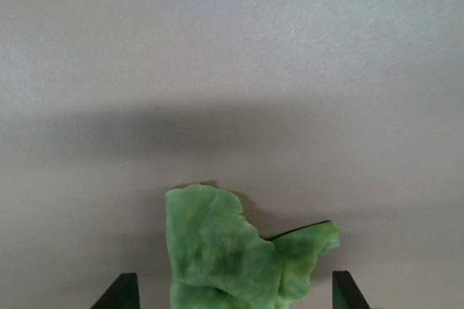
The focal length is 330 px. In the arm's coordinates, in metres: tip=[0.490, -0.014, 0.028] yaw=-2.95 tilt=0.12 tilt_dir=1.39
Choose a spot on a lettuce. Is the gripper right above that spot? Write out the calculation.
Lettuce: pixel (231, 279)
Spot straight below the gripper: (241, 247)
Error right in the image ~ -0.007 m
Error up in the image ~ -0.019 m
Image right, in the arm's axes = (cos(yaw), sin(yaw)) = (cos(-2.95), sin(-2.95)) = (-0.982, -0.190)
Image up, in the arm's axes = (-sin(yaw), cos(yaw)) = (0.190, -0.982)
Move = error right * image right + error up * image up = -0.007 * (-0.982, -0.190) + (-0.019) * (0.190, -0.982) = (0.003, 0.020) m
Target = tip + move = (0.490, -0.014) + (0.003, 0.020) = (0.493, 0.006) m
Distance to move = sqrt(0.003**2 + 0.020**2) = 0.02022 m
Lined up (within 0.02 m)? 0.02022 >= 0.02, so no
